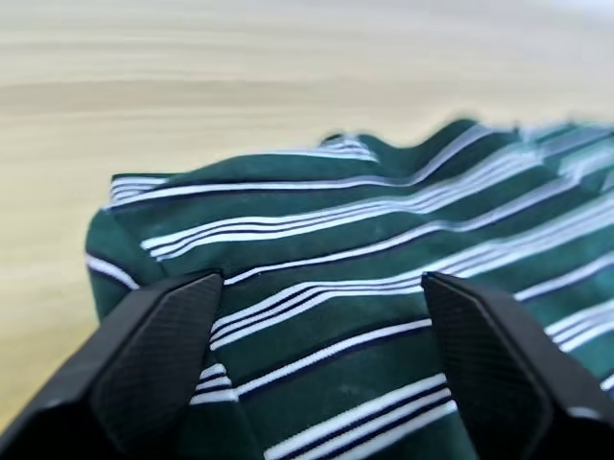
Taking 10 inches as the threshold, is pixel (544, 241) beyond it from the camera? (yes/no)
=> no
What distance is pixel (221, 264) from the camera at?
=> 3.9 inches
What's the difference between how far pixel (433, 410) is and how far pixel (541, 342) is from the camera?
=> 1.1 inches
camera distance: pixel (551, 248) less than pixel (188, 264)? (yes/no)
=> no
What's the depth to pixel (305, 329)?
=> 3.6 inches
